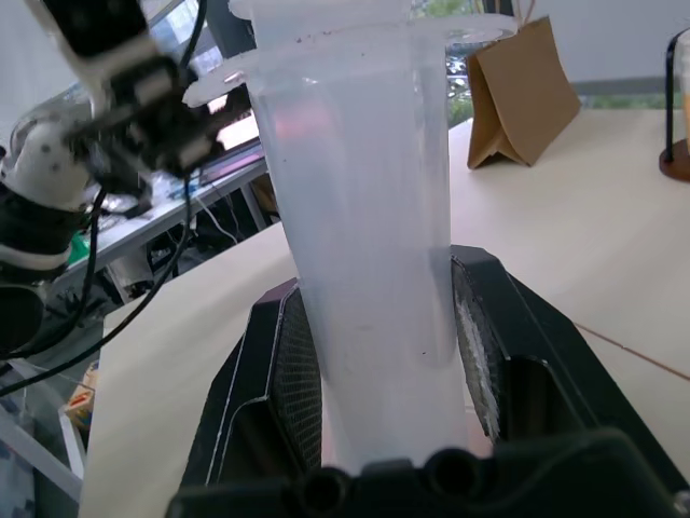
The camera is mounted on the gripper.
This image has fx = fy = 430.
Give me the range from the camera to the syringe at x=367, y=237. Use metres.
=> 0.079 metres
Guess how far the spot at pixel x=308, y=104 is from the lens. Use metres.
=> 0.073 metres
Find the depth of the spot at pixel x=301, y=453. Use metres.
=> 0.066 metres
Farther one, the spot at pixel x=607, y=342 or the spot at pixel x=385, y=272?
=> The spot at pixel x=607, y=342
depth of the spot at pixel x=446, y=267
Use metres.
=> 0.085 metres
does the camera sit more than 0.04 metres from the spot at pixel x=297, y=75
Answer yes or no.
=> Yes
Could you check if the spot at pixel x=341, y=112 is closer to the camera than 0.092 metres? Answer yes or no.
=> Yes
